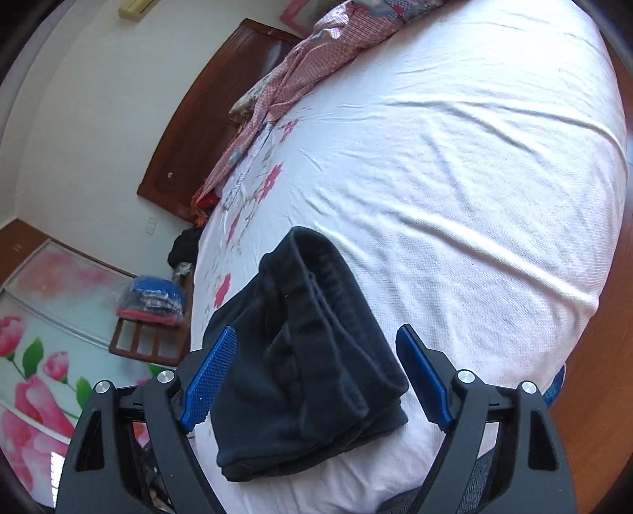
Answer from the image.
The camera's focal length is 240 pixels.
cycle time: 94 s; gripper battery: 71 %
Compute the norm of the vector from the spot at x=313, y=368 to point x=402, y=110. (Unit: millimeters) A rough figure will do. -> 300 mm
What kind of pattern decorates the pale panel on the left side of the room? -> Pink flowers with green leaves
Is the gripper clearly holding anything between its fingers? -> No, nothing
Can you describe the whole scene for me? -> This is a bedroom seen at a tilt, with a bed covered in a white sheet and a folded dark garment lying on it. Behind the bed are a dark wooden headboard, a small wooden stand holding a plastic-wrapped package, and a panel decorated with pink flowers. Two black gripper fingers with blue pads reach in from the bottom.
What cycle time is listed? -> The listed cycle time is 94 s.
